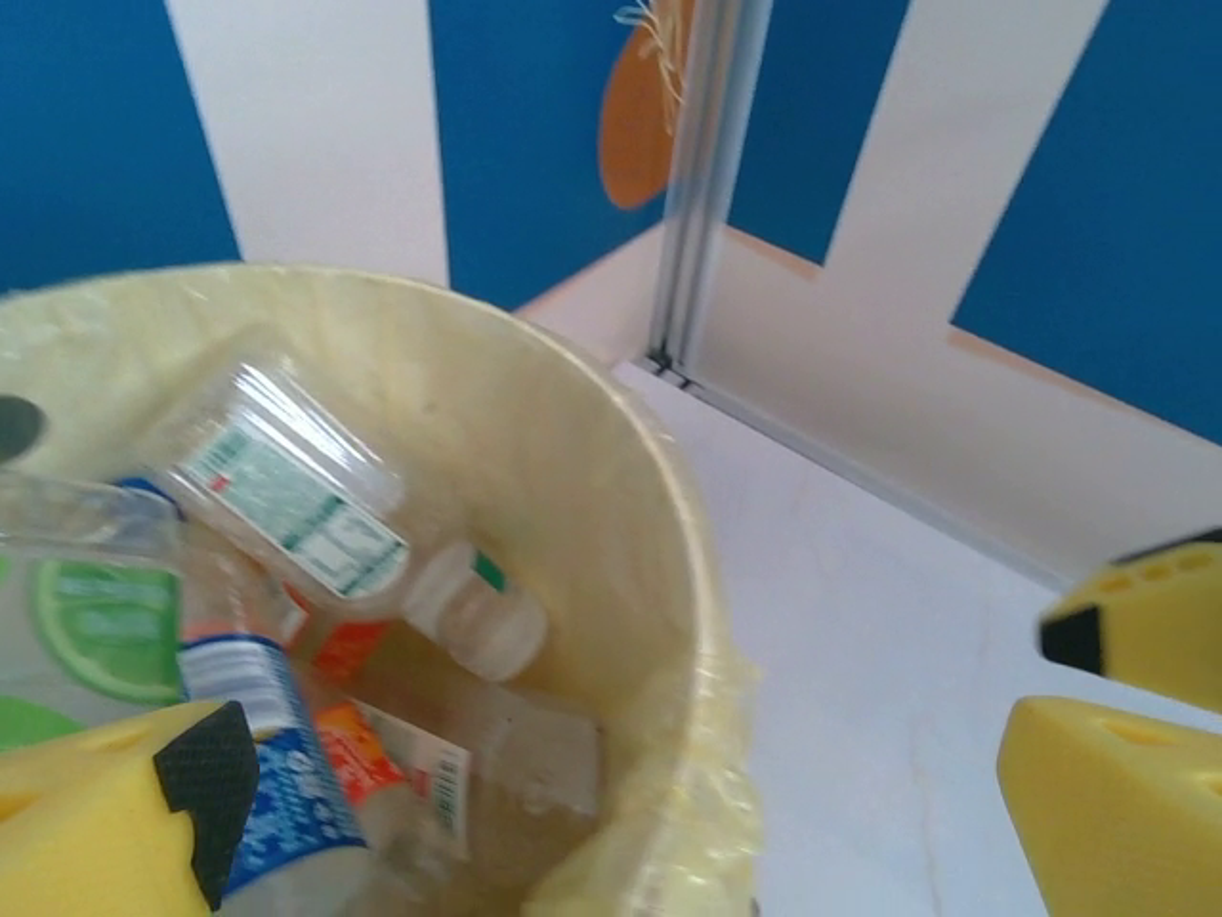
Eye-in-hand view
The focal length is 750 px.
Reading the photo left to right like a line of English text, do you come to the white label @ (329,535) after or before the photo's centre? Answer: Before.
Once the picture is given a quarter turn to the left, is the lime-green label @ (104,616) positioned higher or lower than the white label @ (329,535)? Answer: Lower.
